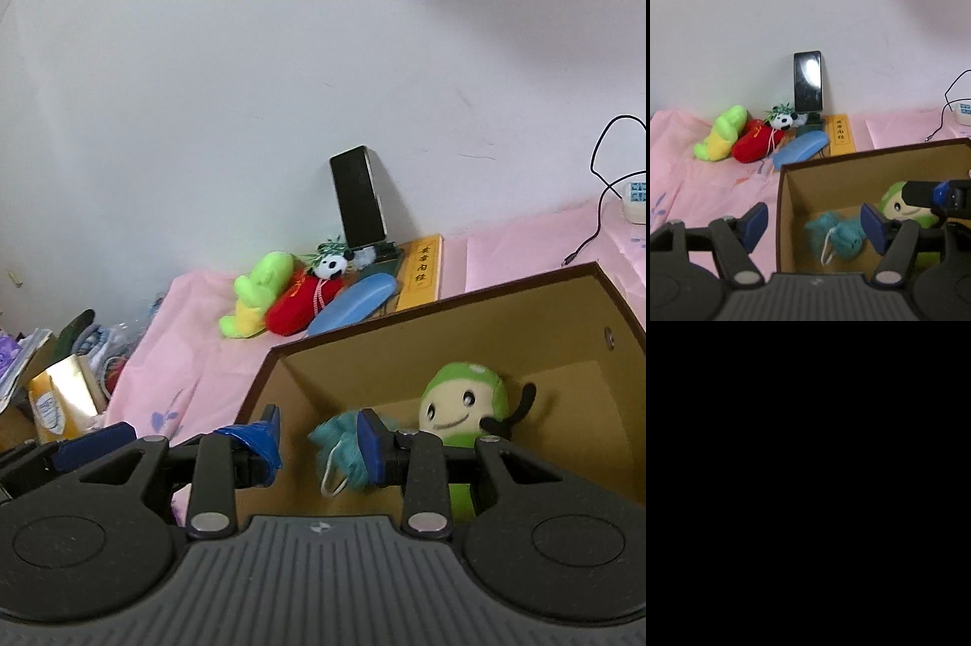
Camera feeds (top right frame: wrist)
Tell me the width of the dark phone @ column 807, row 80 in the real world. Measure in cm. about 7 cm
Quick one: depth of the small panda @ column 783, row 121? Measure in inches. about 23 in
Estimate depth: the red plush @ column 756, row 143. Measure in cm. about 54 cm
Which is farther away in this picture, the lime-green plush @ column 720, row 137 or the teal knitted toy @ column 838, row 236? the lime-green plush
